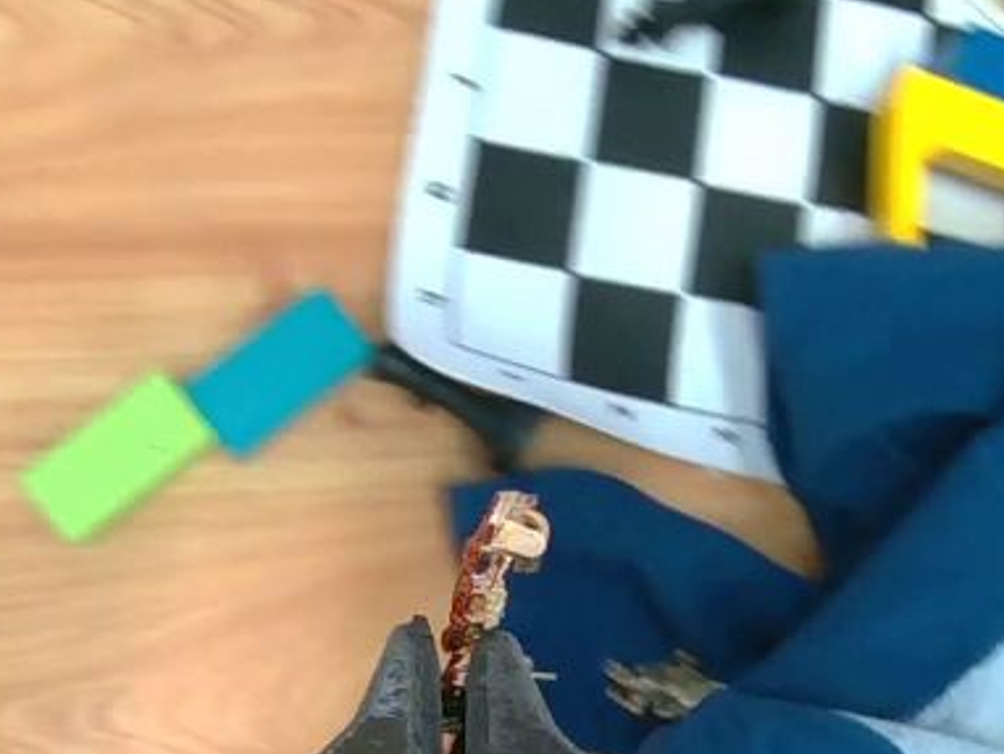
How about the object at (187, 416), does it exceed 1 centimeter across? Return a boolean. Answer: True
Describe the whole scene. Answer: A gripper at the bottom holds a narrow reddish-brown item with a pale, curled tip over a wooden surface. A lime green and a teal rectangular block lie end to end on the left, and a black-and-white checkered board is at the upper right. Dark blue cloth covers much of the lower right, with part of a yellow object at the right edge.
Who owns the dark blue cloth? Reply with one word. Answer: Unknown
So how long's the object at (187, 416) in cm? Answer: 5.1 centimeters
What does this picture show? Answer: It shows a gripper holding a thin reddish-brown item above a wood-grain surface with colored blocks, a checkered board and dark blue cloth.
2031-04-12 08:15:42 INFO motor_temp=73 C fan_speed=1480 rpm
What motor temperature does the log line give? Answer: The log line gives a motor temperature of 73 C.
